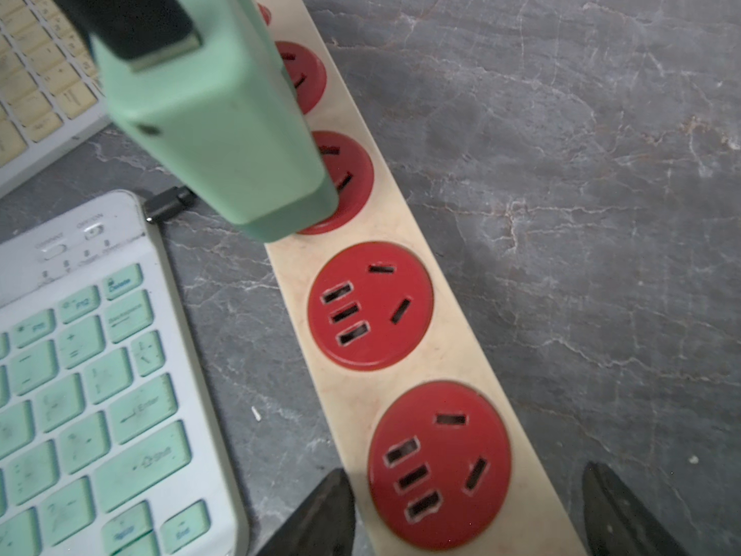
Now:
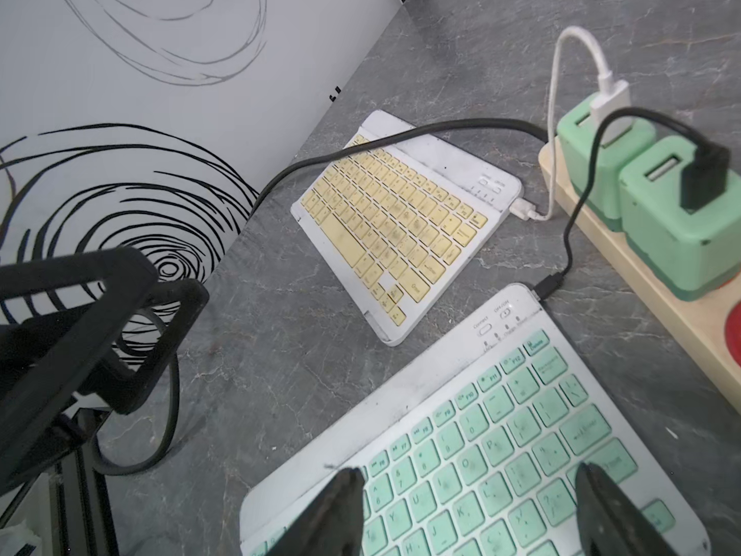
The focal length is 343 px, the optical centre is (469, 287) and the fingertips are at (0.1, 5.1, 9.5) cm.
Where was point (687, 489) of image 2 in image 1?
[248, 483]
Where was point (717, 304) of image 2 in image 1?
[317, 253]
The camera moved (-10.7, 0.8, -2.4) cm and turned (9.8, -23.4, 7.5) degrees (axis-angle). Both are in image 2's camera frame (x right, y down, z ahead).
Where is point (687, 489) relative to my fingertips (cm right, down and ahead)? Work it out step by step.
Match in image 1: (248, 483)
Lens distortion: small
Without the rotation = (248, 483) rotated by (-9.8, 23.4, -7.5) degrees = (427, 551)
Disparity in x = 427 - 687 = -260 px
Pixels from centre = 427 - 469 = -42 px
Depth = (focal length × move right - pixels from centre × move ahead) / disparity = (343 × (-10.7) - (-42) × (-2.4)) / (-260) = (-3670.1 - 100.8) / (-260) = -3770.9 / (-260) = 14.5 cm
Right of the camera ≈ 9.3 cm
Down from the camera ≈ 8.0 cm
Offset = (right, down, depth) - fingertips = (9.3, 8.0, 14.5) - (0.1, 5.1, 9.5) = (9.2, 2.9, 5.0) cm
Is that point where the fingertips would close? no
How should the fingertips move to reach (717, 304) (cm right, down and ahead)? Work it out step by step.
Match in image 1: (317, 253)
Lens distortion: small
Without the rotation = (317, 253) rotated by (-9.8, 23.4, -7.5) degrees = (467, 323)
Disparity in x = 467 - 717 = -250 px
Pixels from centre = 467 - 469 = -2 px
Depth = (focal length × move right - pixels from centre × move ahead) / disparity = (343 × (-10.7) - (-2) × (-2.4)) / (-250) = (-3670.1 - 4.8) / (-250) = -3674.9 / (-250) = 14.7 cm
Right of the camera = (x - centre x) × depth / focal length = (717 - 469) × 14.7 / 343 = 10.6 cm
Down from the camera = (y - centre y) × depth / focal length = (304 - 287) × 14.7 / 343 = 0.7 cm
Offset = (right, down, depth) - fingertips = (10.6, 0.7, 14.7) - (0.1, 5.1, 9.5) = (10.5, -4.4, 5.2) cm
Is that point where the fingertips would close? no
